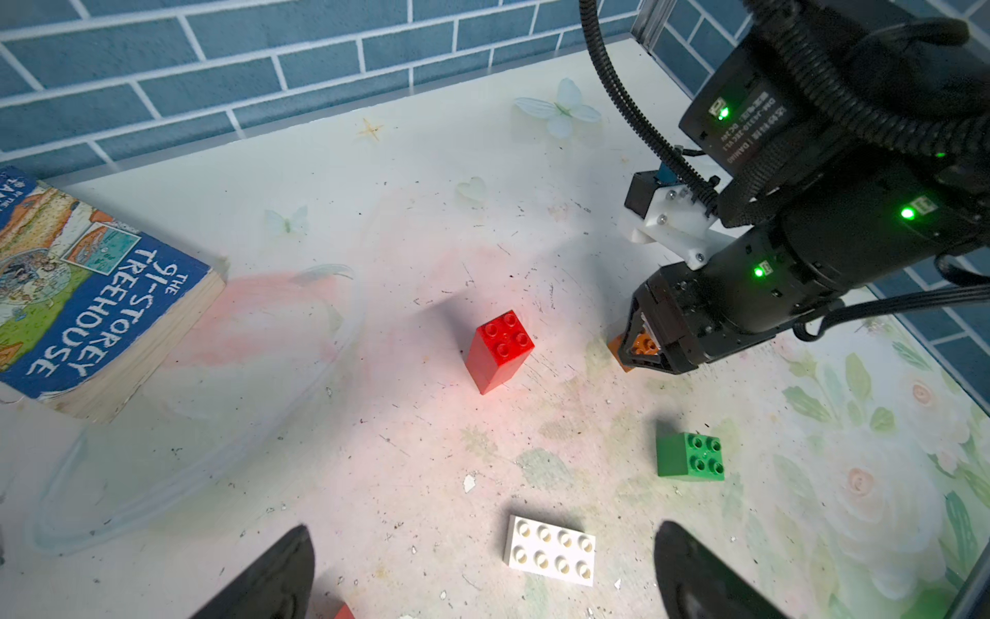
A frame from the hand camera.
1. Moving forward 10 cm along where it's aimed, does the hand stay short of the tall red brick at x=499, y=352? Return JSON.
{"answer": true}
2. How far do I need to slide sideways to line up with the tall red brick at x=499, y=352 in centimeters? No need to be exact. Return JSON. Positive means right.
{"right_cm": 1}
